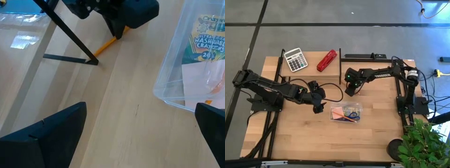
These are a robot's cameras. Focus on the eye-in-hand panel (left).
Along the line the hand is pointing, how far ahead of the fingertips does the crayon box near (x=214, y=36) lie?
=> About 17.9cm
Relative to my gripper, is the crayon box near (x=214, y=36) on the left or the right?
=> Right
